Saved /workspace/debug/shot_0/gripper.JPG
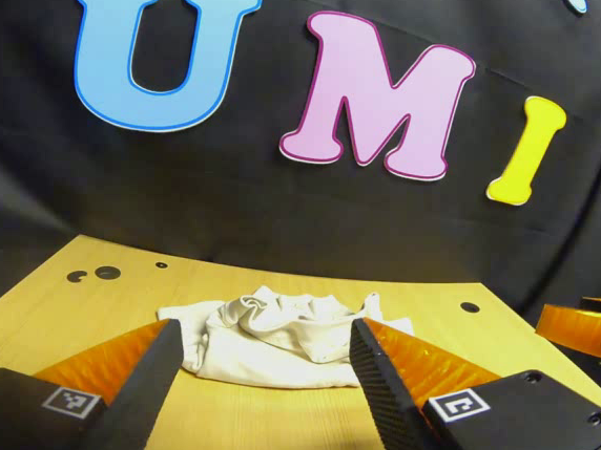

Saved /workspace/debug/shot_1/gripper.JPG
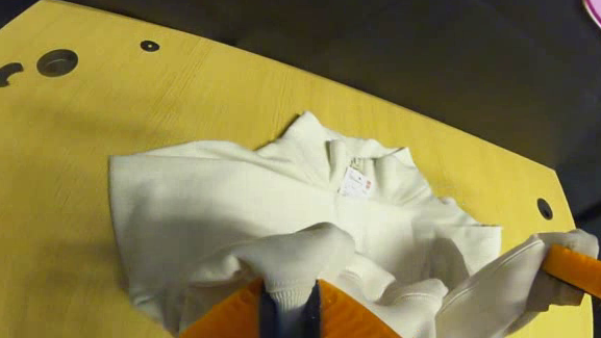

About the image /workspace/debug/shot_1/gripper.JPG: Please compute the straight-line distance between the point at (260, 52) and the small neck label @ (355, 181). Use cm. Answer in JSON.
{"estimate_cm": 22.8}
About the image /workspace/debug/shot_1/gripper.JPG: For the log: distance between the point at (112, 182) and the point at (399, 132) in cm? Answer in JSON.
{"estimate_cm": 40.2}
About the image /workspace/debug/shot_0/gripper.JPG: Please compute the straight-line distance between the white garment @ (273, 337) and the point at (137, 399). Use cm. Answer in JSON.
{"estimate_cm": 48.6}
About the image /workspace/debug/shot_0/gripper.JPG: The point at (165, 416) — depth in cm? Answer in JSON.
{"estimate_cm": 35.4}
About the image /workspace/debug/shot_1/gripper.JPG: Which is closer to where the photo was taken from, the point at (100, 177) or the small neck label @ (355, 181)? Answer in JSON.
{"estimate": "point at (100, 177)"}
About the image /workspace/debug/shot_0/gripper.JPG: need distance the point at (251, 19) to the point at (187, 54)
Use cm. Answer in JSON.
{"estimate_cm": 12.6}
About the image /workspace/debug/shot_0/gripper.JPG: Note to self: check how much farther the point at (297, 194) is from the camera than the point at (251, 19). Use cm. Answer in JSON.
{"estimate_cm": 19.4}
